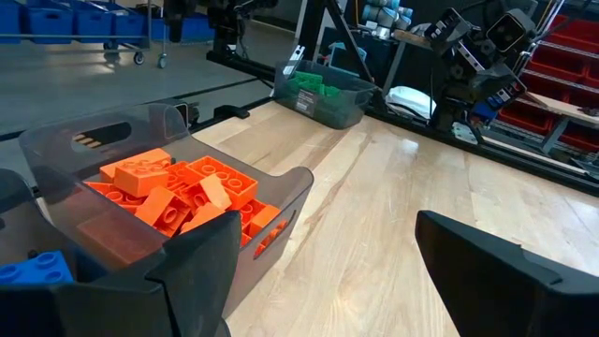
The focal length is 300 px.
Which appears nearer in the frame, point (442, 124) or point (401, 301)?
point (401, 301)

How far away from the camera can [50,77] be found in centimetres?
257.7

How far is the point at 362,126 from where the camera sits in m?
0.650

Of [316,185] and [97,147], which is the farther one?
[316,185]

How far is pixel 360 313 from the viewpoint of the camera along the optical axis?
24.9cm

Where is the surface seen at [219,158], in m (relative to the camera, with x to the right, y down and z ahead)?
(-0.085, -0.013, 0.316)

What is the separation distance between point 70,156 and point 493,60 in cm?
58.3

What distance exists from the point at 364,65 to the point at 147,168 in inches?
22.20

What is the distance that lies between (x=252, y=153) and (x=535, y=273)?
38.9 cm

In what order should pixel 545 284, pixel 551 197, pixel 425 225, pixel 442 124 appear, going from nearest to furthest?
pixel 545 284
pixel 425 225
pixel 551 197
pixel 442 124

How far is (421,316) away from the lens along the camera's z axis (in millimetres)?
260

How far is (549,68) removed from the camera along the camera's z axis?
3.827 metres

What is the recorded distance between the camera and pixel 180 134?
1.143ft

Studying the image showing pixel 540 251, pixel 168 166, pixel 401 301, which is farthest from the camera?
pixel 540 251

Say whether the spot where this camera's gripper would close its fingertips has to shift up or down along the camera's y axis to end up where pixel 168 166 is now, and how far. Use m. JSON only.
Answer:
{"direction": "up", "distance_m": 0.024}

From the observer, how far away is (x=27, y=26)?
2.739 metres

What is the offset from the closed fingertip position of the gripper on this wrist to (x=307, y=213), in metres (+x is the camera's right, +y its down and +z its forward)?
(-0.004, 0.030, 0.236)

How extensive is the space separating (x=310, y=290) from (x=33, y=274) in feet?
0.610

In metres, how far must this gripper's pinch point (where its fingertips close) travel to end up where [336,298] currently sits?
0.174

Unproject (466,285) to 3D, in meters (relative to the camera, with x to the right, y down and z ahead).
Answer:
(0.043, 0.030, 0.078)

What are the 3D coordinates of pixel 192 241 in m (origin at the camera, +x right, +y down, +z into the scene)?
(-0.028, 0.018, 0.076)

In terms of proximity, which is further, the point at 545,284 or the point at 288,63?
the point at 288,63

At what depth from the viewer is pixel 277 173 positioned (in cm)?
40.3

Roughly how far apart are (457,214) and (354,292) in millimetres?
233

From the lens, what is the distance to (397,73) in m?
2.791

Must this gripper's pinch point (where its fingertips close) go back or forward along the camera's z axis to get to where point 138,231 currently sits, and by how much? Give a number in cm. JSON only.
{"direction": "forward", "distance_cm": 8.3}

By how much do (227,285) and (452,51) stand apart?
0.563 meters
